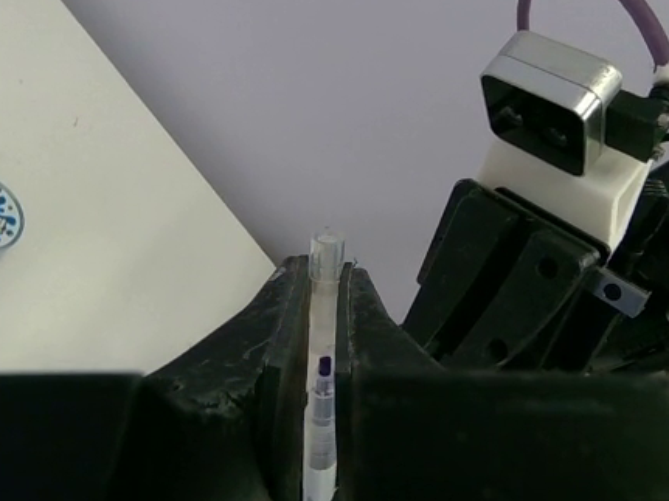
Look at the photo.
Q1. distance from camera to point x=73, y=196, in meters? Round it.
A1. 0.59 m

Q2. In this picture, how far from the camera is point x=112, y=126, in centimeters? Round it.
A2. 68 cm

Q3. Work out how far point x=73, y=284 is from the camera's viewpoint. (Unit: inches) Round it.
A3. 22 in

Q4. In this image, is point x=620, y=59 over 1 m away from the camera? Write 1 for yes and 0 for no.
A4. 0

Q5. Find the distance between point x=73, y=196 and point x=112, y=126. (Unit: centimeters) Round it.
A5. 13 cm

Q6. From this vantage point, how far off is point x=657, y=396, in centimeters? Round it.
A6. 3 cm

